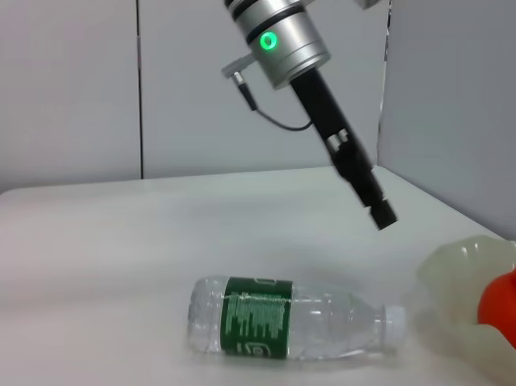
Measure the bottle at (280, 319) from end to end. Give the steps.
Real size ≈ 18.9 cm
Endpoints: (189, 312), (405, 329)
Size in pixels = √((405 - 189)² + (329 - 312)²) = 217 px
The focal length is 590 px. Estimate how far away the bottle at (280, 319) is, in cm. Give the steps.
Distance = focal length · real size / size in pixels = 590 · 18.9 / 217 = 51.4 cm
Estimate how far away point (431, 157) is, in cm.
92.3
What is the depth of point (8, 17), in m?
0.808
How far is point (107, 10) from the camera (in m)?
0.849
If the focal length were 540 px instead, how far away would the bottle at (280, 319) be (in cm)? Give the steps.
Distance = focal length · real size / size in pixels = 540 · 18.9 / 217 = 47.0 cm
